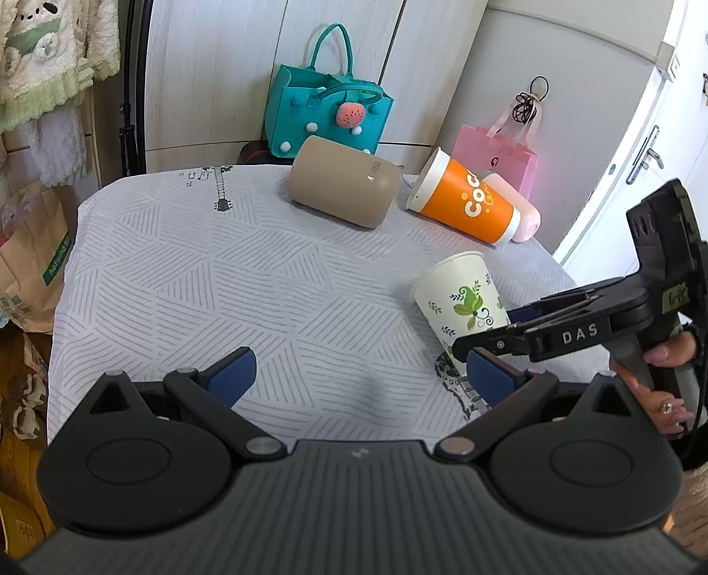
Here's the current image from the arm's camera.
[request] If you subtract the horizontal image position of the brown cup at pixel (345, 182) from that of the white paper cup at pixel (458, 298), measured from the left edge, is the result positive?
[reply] yes
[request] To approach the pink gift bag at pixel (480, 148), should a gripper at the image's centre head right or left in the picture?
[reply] right
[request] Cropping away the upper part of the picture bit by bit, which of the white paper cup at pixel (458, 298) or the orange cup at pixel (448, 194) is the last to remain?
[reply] the white paper cup
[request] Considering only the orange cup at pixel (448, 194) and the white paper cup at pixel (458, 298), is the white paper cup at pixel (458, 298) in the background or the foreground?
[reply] the foreground
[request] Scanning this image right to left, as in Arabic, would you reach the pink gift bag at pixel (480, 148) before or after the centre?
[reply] before
